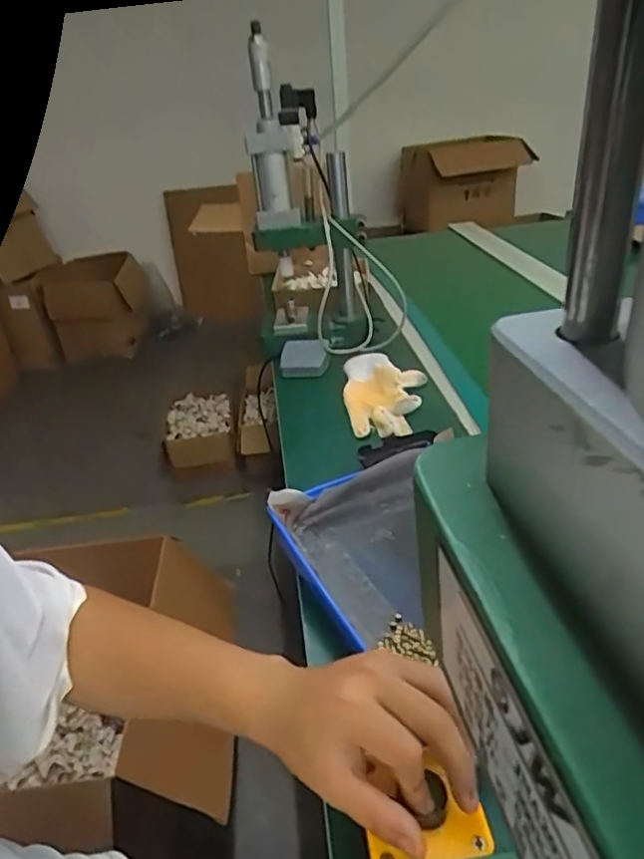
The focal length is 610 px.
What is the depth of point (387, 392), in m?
0.87
